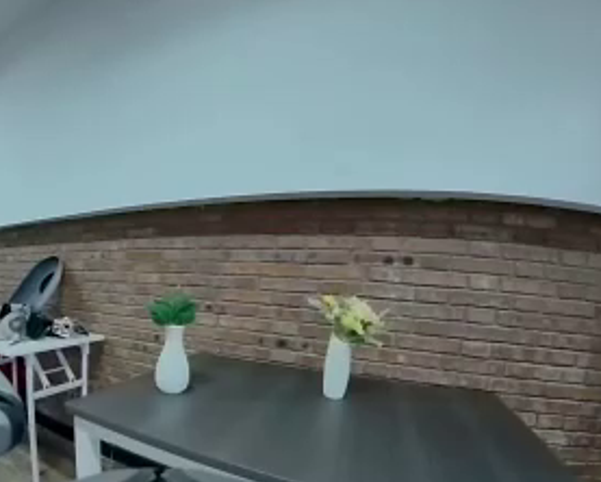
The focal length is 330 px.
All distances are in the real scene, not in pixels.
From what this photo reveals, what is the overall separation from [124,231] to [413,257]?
134.3 centimetres

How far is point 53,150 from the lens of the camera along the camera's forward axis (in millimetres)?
1562

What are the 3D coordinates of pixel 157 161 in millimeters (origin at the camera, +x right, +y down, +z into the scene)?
(-620, -385, 1408)

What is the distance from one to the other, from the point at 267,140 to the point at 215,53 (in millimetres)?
520

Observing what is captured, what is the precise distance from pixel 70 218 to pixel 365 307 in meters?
1.57

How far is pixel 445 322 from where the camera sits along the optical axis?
49.65 inches

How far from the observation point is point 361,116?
1284mm

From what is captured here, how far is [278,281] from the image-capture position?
1381 millimetres

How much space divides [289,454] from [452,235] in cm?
101.0

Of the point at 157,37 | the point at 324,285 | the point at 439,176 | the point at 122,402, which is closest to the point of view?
the point at 122,402

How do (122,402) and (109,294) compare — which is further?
(109,294)

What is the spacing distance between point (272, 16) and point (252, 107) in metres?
0.46

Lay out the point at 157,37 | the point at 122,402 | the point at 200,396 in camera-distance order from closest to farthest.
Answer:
the point at 122,402 < the point at 200,396 < the point at 157,37

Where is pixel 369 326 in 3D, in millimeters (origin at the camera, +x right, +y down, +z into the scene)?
(212, 244, 1001)

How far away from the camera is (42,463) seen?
1.09 m

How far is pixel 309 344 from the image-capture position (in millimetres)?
1325

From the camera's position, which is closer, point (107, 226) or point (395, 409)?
point (395, 409)

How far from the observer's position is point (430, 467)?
0.62 metres

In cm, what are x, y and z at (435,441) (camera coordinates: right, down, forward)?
(36.0, 45.4, 74.3)

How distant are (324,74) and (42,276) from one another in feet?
5.81

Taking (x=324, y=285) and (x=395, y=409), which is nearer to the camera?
(x=395, y=409)

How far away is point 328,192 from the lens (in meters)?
1.28

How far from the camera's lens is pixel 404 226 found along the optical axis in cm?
133.7
